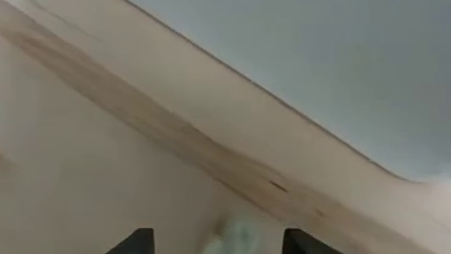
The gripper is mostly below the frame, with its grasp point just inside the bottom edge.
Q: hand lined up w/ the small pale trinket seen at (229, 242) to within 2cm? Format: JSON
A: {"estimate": true}
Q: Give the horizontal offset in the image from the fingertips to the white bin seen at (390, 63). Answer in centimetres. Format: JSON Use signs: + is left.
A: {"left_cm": -3.3}
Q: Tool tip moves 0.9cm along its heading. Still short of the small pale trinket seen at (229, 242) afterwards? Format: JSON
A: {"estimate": true}
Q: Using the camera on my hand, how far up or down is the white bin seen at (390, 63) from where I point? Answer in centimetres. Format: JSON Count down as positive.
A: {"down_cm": -5.0}
